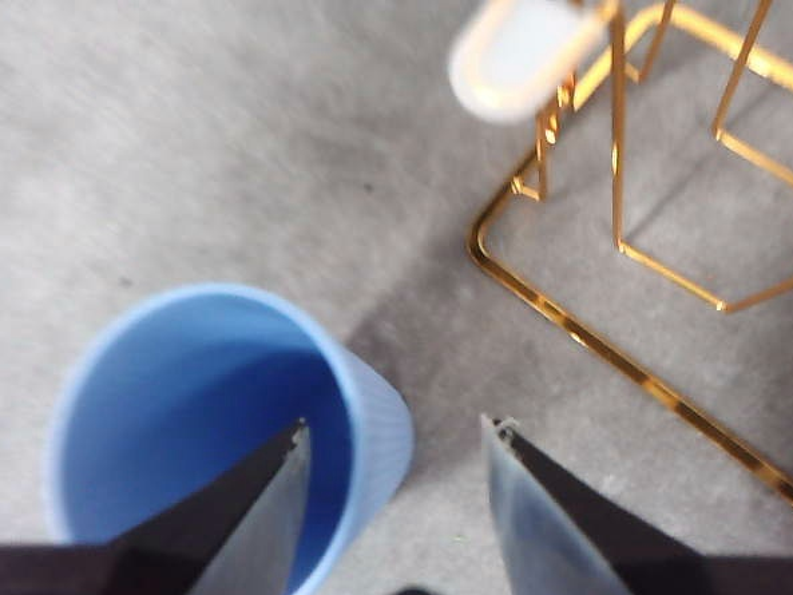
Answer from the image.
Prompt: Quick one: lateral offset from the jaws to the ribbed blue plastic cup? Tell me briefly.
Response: Close to 6.6 cm left.

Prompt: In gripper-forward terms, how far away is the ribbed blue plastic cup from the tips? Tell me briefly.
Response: Around 4.9 cm forward.

